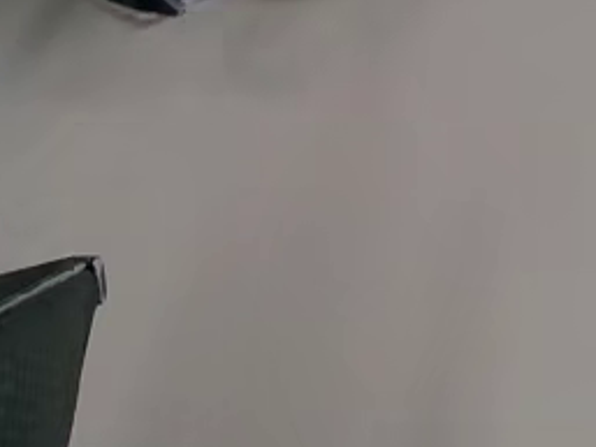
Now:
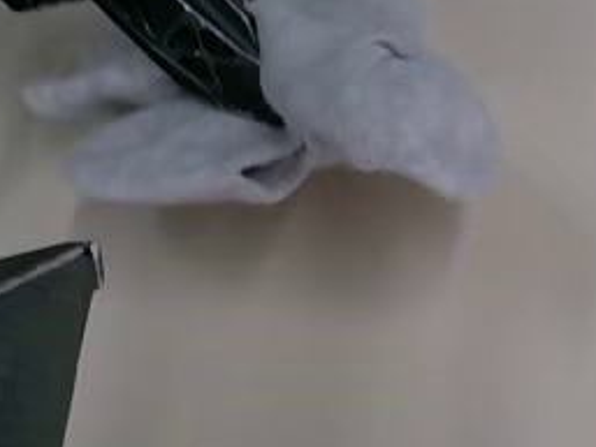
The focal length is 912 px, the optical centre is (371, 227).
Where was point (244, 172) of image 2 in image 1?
moved
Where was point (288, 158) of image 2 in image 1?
moved
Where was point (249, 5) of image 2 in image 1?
moved
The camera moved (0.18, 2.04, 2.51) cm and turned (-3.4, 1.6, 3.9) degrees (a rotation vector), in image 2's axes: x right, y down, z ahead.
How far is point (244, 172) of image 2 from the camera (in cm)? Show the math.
In image 1: it moved, so can't triangulate
Depth ≈ 25.0 cm
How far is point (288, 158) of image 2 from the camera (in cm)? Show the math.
In image 1: it moved, so can't triangulate
Depth ≈ 25.0 cm
